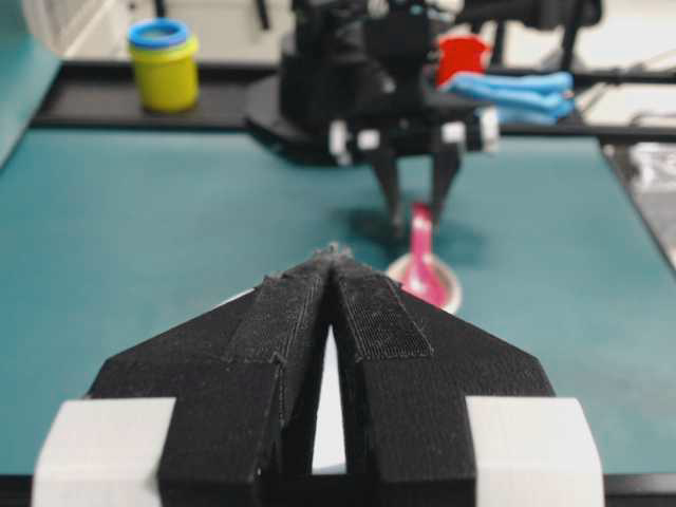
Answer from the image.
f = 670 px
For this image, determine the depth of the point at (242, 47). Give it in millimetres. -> Looks like 1443 mm.
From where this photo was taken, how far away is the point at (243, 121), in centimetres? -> Estimated at 74.5 cm.
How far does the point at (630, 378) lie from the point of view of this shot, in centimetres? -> Looks like 44.9 cm.
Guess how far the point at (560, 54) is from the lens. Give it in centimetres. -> I'd estimate 89.7 cm.
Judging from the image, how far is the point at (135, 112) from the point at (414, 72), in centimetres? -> Approximately 39.0 cm.
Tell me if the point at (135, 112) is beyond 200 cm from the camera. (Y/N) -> N
